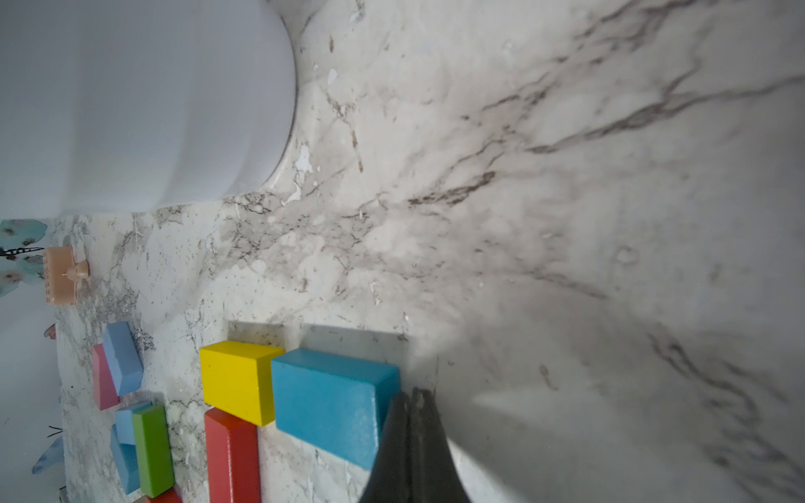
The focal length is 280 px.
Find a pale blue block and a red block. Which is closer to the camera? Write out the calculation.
Pale blue block: at (124, 413), depth ≈ 25.5 cm
Red block: at (233, 462), depth ≈ 14.8 cm
Depths: 14.8 < 25.5
Closer: red block
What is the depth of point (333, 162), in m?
0.12
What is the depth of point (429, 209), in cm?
9.6
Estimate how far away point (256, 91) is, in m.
0.11
